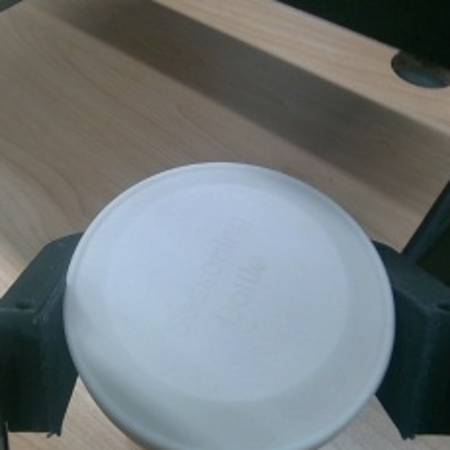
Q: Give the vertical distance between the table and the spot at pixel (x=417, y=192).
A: about 0.0 cm
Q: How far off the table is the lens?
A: about 25.5 cm
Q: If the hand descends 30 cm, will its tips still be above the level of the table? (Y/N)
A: N
